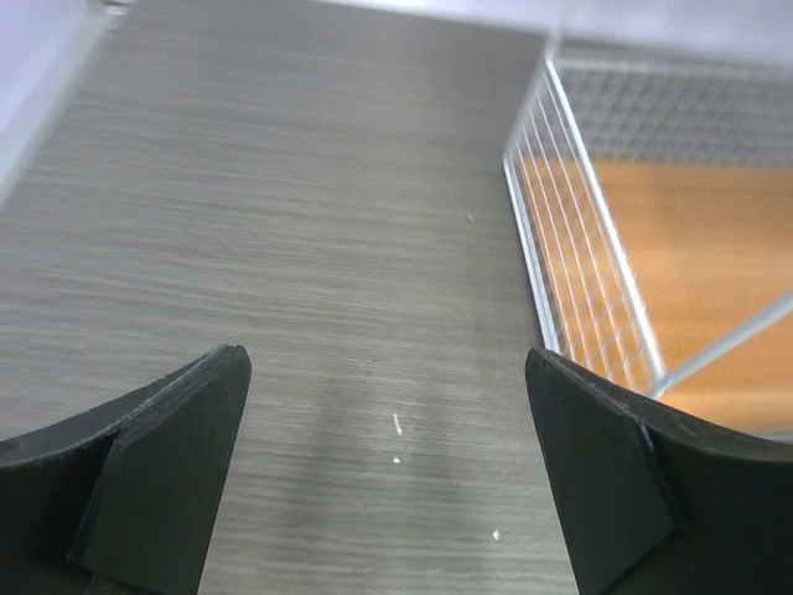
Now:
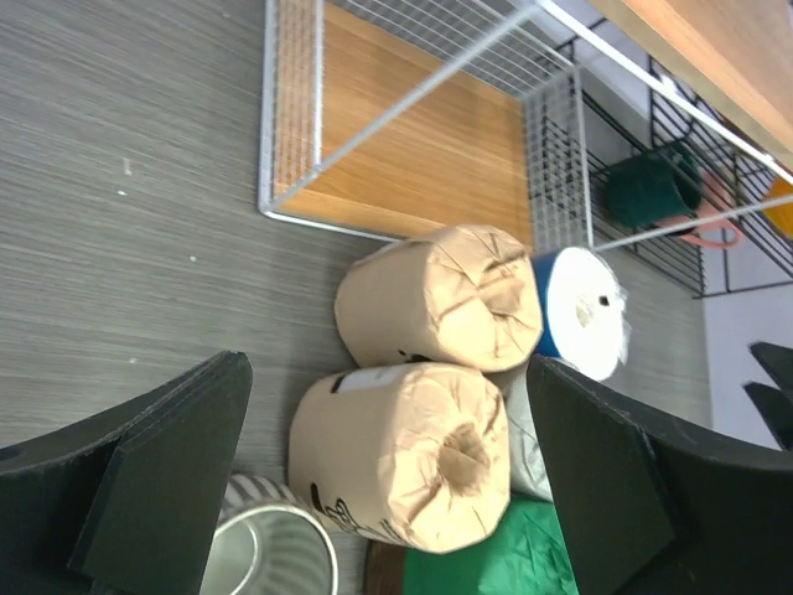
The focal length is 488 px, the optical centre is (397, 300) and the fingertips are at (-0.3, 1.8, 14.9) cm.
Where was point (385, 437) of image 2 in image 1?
out of view
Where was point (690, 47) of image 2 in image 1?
out of view
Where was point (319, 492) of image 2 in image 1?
out of view
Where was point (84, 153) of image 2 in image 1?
[351, 420]
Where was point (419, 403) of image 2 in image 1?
out of view
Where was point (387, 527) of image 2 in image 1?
out of view
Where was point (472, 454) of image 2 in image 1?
out of view
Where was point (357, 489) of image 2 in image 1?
out of view
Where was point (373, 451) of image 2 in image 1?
out of view
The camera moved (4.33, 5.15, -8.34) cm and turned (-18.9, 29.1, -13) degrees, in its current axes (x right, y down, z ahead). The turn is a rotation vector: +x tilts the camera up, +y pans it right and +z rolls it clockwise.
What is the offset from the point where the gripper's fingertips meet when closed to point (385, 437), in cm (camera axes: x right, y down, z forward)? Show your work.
In image 1: out of view, so can't triangulate
Depth by eye ≈ 25.0 cm
Right of the camera = (x − centre x) × depth / focal length = (385 − 397) × 25.0 / 488 = -0.6 cm
Down from the camera = (y − centre y) × depth / focal length = (437 − 300) × 25.0 / 488 = 7.0 cm
From the fingertips = (right, down, depth) − fingertips = (-0.6, 7.0, 25.0) − (-0.3, 1.8, 14.9) = (-0.3, 5.2, 10.1) cm
Would closing now pinch that exact spot? no
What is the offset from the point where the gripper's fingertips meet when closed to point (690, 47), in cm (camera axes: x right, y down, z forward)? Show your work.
In image 1: out of view, so can't triangulate
Depth by eye ≈ 21.1 cm
Right of the camera ≈ 12.9 cm
Down from the camera ≈ -11.1 cm
From the fingertips = (right, down, depth) − fingertips = (12.9, -11.1, 21.1) − (-0.3, 1.8, 14.9) = (13.2, -12.9, 6.2) cm
Would closing now pinch that exact spot? no
